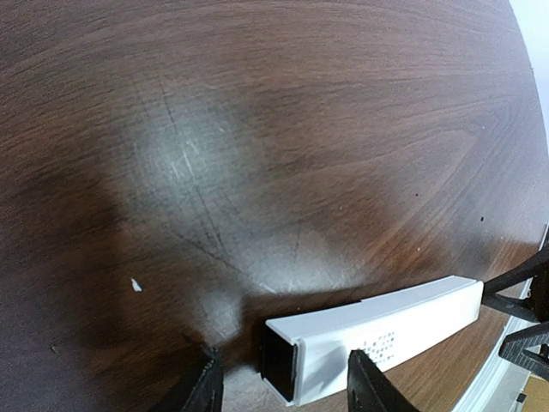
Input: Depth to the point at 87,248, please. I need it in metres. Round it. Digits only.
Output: 0.08
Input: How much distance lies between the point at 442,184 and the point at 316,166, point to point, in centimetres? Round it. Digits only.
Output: 10
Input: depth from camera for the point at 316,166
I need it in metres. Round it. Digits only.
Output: 0.12
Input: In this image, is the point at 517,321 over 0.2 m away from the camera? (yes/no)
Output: Yes
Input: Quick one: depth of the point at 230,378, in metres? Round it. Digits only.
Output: 0.10
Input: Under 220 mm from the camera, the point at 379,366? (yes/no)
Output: Yes
